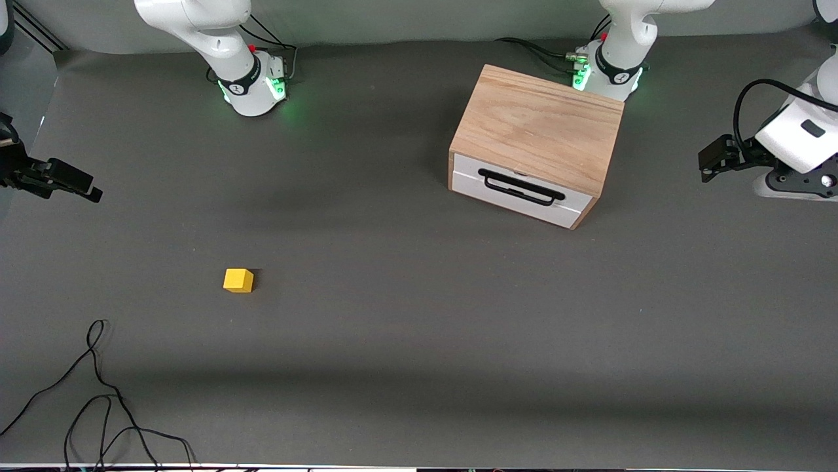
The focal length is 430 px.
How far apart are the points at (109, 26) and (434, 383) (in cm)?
141.8
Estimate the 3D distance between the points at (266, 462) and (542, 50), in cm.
131.6
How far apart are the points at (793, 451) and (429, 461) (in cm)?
76.9
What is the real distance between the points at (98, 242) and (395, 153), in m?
0.837
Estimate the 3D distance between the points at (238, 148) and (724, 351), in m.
1.349
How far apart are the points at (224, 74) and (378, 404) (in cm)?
92.0
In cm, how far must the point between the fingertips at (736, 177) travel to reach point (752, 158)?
8.5
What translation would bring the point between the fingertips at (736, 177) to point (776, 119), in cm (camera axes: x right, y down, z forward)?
-9.6, -3.5, -18.6
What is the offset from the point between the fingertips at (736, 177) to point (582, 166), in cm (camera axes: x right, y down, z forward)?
-11.7, -6.4, 29.1
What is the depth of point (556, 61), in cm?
128.1
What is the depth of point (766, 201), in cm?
110.5
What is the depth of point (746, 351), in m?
0.977
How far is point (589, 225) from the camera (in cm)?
110.1
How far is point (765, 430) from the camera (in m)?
0.919
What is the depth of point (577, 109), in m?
0.977
